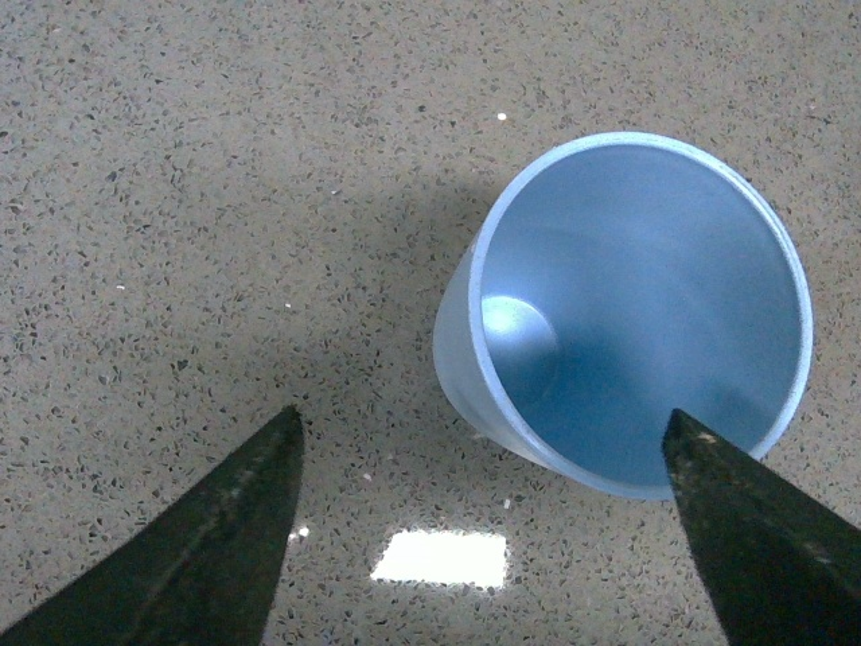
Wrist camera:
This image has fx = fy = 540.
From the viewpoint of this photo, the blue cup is 16.6 cm away.
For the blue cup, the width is 7.7 cm.
